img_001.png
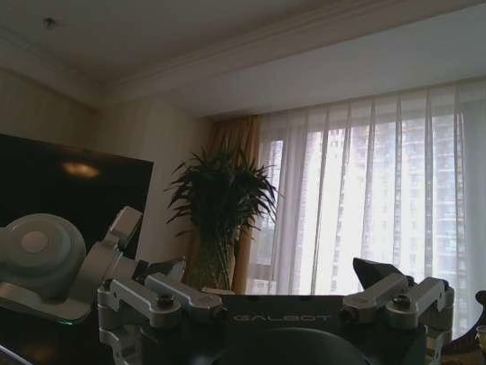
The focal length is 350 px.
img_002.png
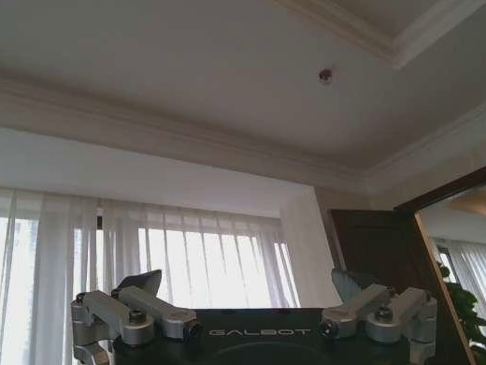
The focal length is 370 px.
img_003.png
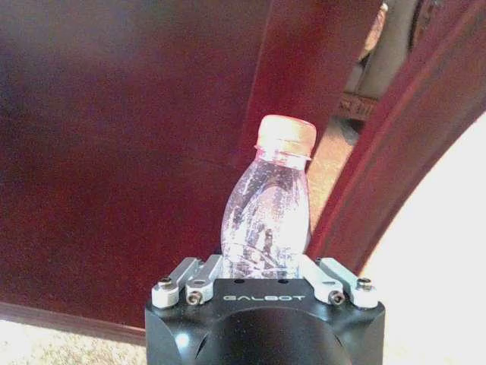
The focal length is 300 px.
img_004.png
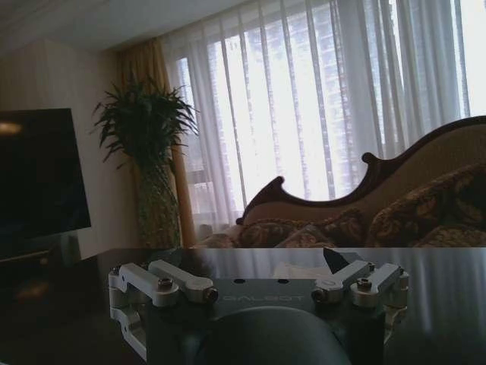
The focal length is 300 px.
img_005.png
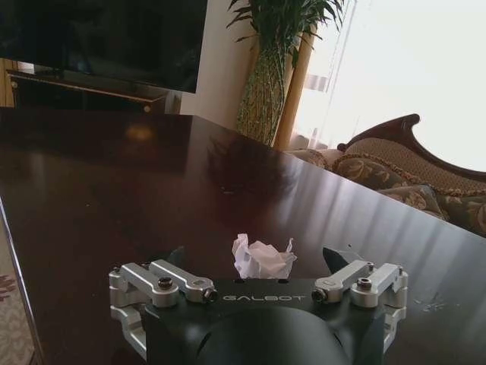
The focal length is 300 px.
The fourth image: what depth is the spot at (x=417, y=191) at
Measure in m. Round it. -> 1.4 meters
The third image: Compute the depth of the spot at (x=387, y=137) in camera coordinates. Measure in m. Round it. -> 0.3 meters
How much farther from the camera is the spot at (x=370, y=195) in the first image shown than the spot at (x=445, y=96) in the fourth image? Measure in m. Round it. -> 0.5 meters
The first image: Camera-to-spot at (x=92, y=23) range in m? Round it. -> 2.5 meters
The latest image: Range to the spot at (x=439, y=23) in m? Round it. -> 1.8 meters
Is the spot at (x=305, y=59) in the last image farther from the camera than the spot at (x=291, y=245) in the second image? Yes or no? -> No
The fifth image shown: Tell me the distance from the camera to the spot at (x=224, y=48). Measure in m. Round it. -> 2.6 meters
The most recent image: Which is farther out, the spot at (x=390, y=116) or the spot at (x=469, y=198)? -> The spot at (x=390, y=116)
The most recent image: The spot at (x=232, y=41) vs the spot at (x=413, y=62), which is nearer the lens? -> The spot at (x=413, y=62)
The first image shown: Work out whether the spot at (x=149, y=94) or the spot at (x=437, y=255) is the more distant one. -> The spot at (x=149, y=94)
